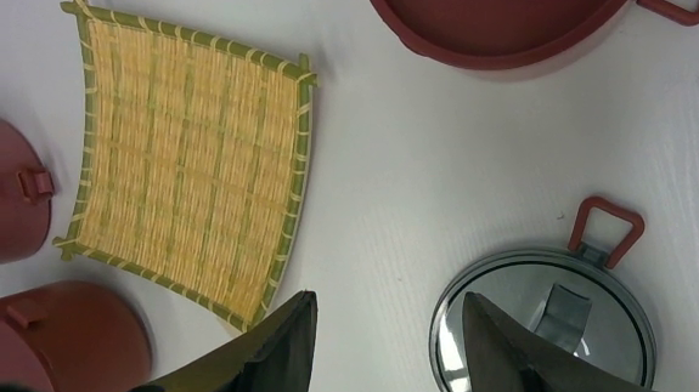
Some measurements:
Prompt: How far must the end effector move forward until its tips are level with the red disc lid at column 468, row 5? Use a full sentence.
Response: Counting only the direction the gripper points, the red disc lid at column 468, row 5 is ahead of the jaw tips by 15.3 centimeters.

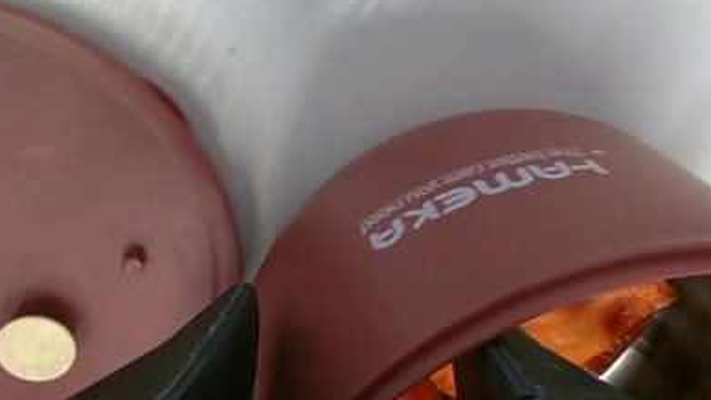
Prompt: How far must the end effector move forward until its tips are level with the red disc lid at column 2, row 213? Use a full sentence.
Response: Counting only the direction the gripper points, the red disc lid at column 2, row 213 is ahead of the jaw tips by 3.6 centimeters.

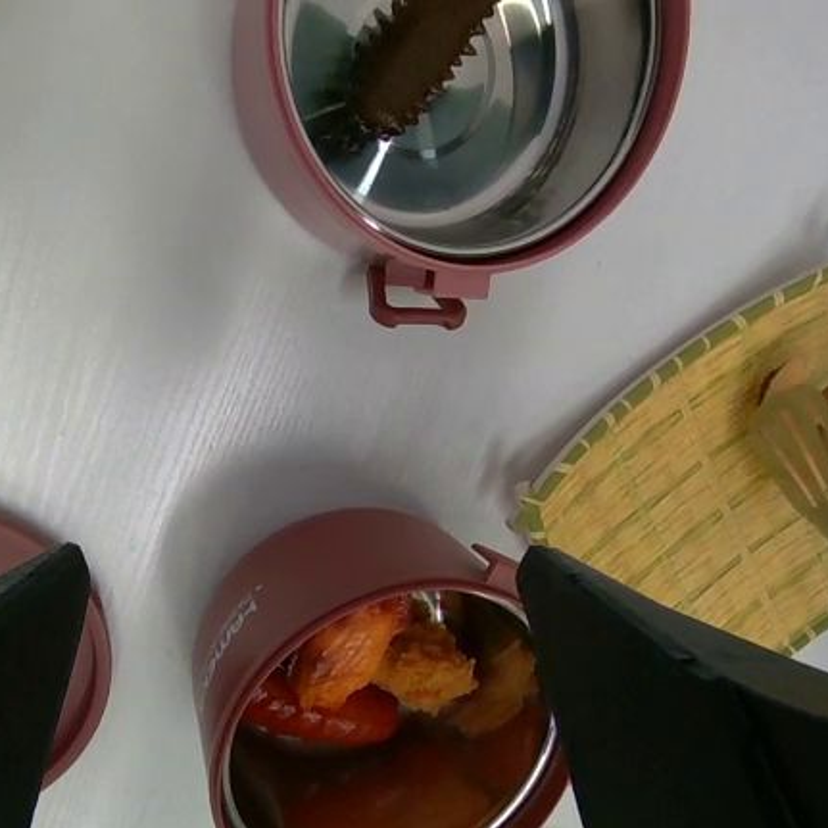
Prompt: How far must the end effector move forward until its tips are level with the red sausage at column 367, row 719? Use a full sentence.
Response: Counting only the direction the gripper points, the red sausage at column 367, row 719 is ahead of the jaw tips by 5.2 centimeters.

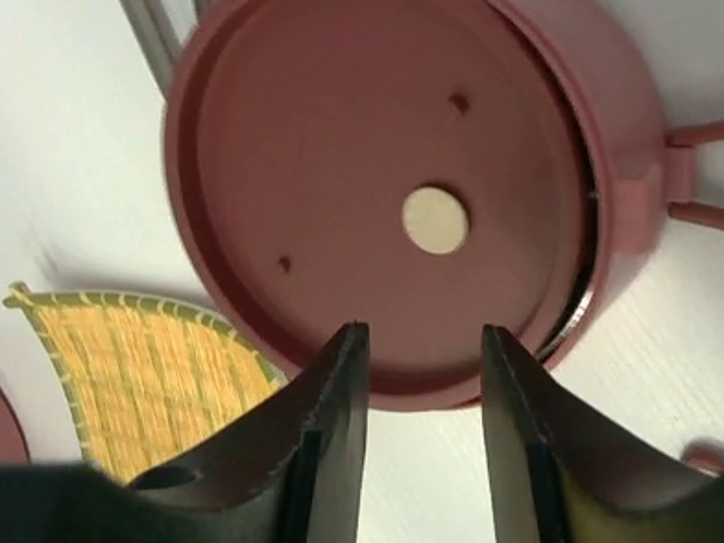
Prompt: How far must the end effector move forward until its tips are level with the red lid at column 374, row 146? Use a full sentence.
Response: Counting only the direction the gripper points, the red lid at column 374, row 146 is ahead of the jaw tips by 8.3 centimeters.

